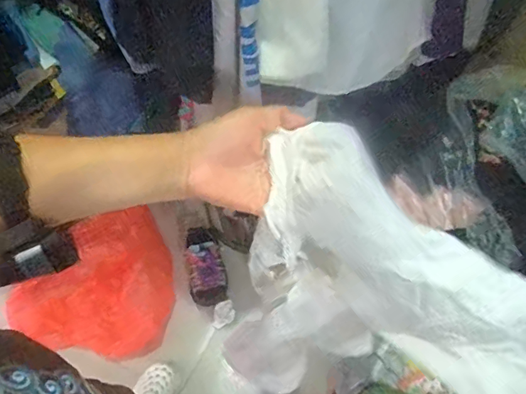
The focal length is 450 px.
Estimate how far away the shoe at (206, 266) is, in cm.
145.6
